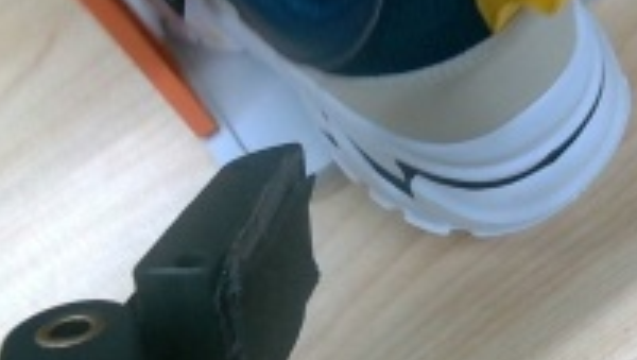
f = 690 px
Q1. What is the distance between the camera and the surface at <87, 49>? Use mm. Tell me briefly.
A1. Approximately 273 mm.

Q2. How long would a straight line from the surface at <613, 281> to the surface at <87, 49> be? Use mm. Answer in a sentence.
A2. The distance is about 202 mm.

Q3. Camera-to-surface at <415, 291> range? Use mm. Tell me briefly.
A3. 216 mm, roughly.

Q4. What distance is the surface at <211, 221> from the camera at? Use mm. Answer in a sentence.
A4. The surface at <211, 221> sits about 91 mm away.

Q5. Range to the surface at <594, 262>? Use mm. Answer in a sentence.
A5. It's about 203 mm away.

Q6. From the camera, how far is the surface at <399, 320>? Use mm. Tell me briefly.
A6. Looks like 215 mm.

